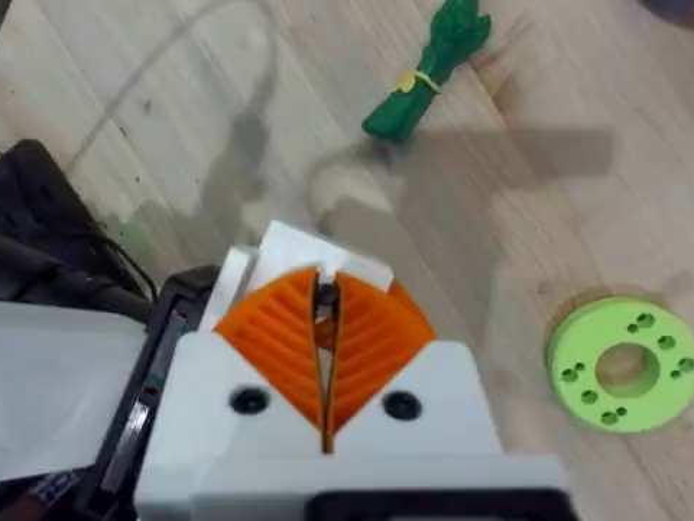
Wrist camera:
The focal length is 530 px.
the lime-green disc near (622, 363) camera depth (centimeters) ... 37
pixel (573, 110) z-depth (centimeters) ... 35
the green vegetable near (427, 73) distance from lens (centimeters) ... 34
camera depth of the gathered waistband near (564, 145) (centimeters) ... not in view
